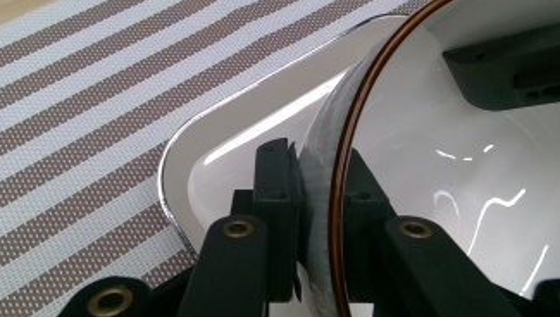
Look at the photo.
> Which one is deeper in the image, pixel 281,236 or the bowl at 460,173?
bowl at 460,173
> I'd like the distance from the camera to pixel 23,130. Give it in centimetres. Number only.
16.8
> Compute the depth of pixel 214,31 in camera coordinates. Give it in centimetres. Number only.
19.7
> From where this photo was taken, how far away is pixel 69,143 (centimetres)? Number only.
16.6
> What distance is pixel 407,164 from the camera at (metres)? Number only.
0.142
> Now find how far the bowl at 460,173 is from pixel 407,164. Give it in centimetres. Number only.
2.0
